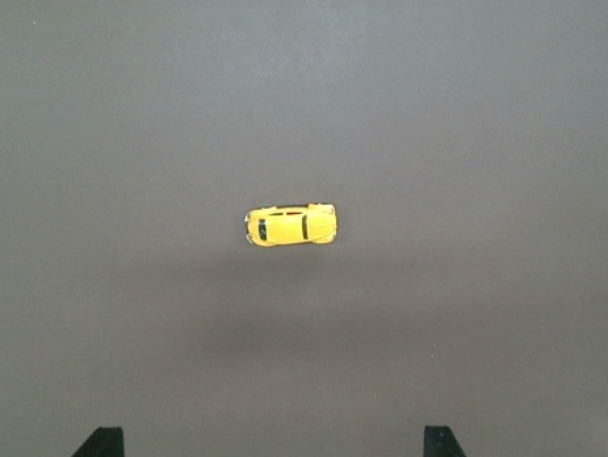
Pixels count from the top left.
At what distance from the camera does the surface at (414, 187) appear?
Estimated at 0.617 m.
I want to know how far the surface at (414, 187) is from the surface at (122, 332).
They're about 0.416 m apart.
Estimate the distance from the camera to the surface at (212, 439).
It's about 0.686 m away.
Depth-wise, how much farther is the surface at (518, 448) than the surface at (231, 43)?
by 0.093 m
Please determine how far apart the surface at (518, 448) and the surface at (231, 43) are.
Somewhere around 0.643 m.
